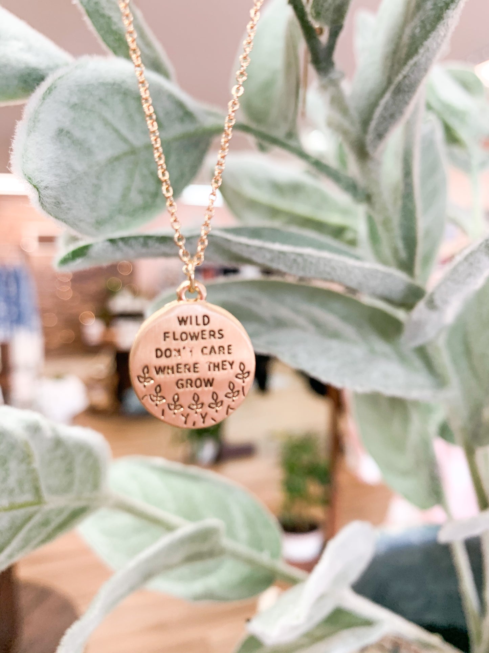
- the fuzzy green leaf at column 258, row 252 len (inches): 2
- far object the plant stem at column 227, row 543 vs the fuzzy green leaf at column 258, row 252: plant stem
- depth of the round gold pendant at column 192, row 362 (inches): 4
